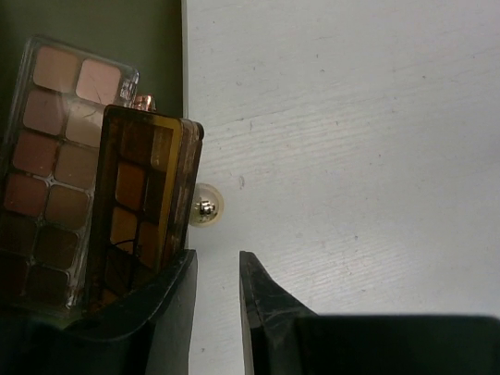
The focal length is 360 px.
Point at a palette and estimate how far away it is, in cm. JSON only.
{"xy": [67, 84], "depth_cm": 17.8}
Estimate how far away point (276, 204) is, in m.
0.247
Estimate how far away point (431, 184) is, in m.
0.256
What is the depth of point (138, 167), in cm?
14.8
